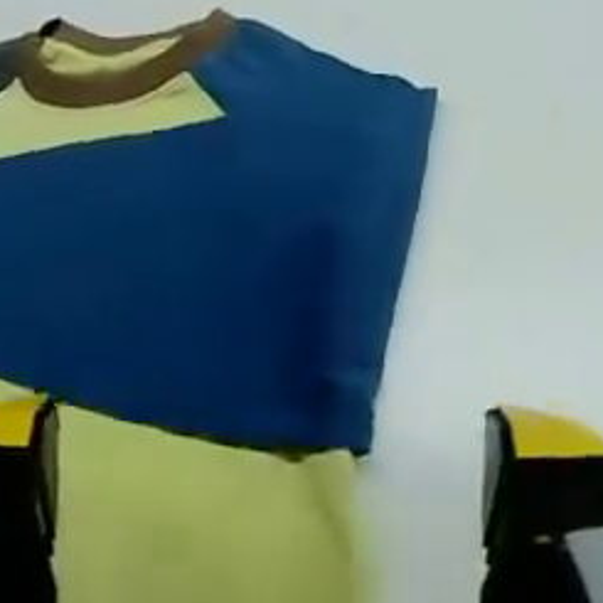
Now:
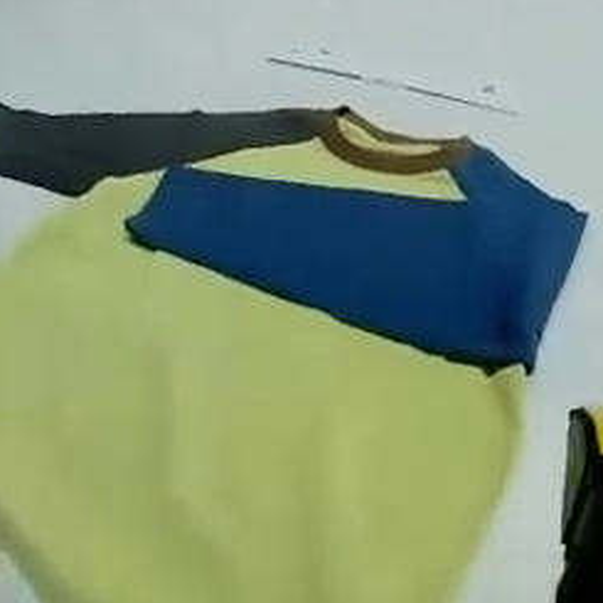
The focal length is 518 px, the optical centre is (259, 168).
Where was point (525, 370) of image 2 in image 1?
[353, 453]
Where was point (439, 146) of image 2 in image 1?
[177, 37]
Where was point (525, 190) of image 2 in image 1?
[321, 71]
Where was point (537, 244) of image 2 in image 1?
[352, 159]
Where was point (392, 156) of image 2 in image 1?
[112, 75]
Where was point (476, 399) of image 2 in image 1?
[272, 511]
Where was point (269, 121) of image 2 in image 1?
out of view
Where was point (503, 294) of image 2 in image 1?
[294, 287]
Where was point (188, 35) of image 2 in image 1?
out of view
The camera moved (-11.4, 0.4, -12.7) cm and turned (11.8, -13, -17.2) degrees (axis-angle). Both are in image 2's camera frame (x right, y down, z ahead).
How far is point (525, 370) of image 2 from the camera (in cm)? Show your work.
Same point in image 1: (353, 453)
Lens distortion: too large to triangulate
Estimated depth: about 23.3 cm
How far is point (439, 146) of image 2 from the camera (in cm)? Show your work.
Same point in image 1: (177, 37)
Lens distortion: too large to triangulate
Estimated depth: about 40.9 cm
